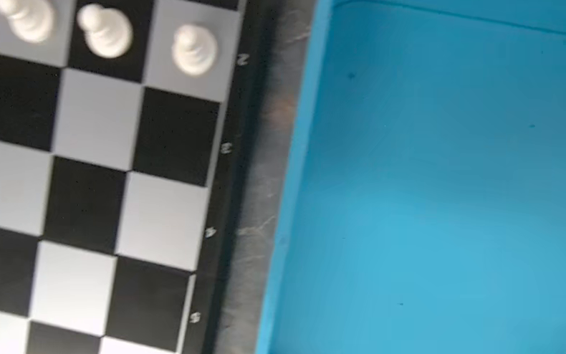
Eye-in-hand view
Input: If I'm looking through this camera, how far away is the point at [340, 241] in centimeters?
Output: 20.2 cm.
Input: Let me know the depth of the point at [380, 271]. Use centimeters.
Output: 20.3 cm.
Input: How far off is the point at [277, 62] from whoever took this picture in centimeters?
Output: 20.3 cm.
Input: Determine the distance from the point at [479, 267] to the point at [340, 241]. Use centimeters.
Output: 5.8 cm.
